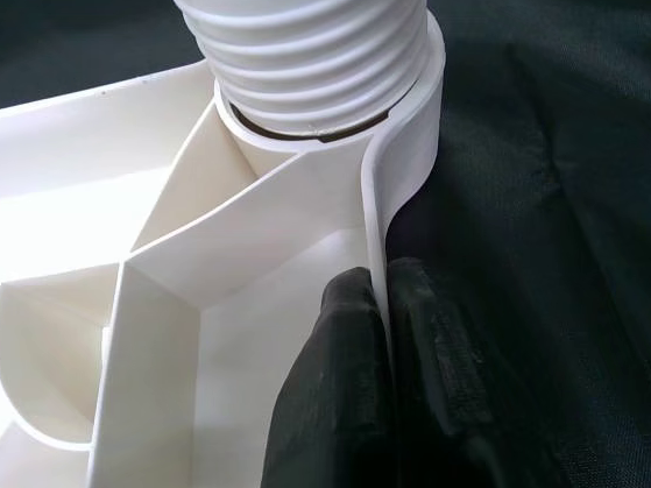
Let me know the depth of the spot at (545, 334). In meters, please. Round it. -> 0.11 m
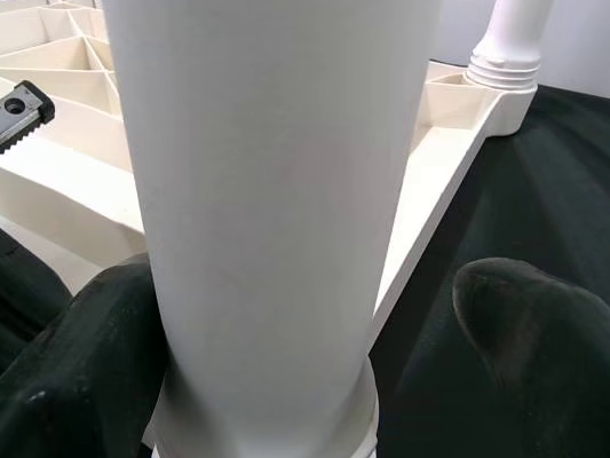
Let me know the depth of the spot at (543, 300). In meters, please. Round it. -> 0.08 m
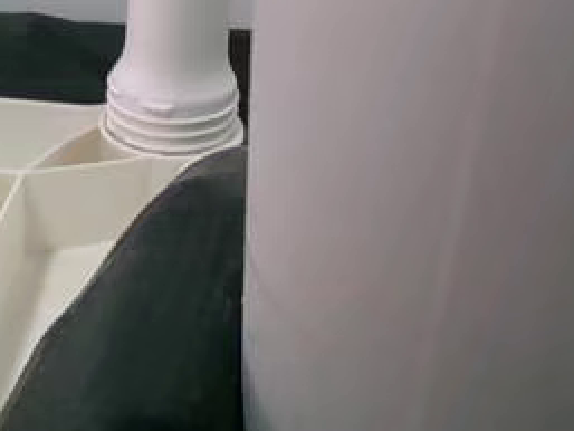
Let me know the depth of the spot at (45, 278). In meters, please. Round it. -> 0.32 m
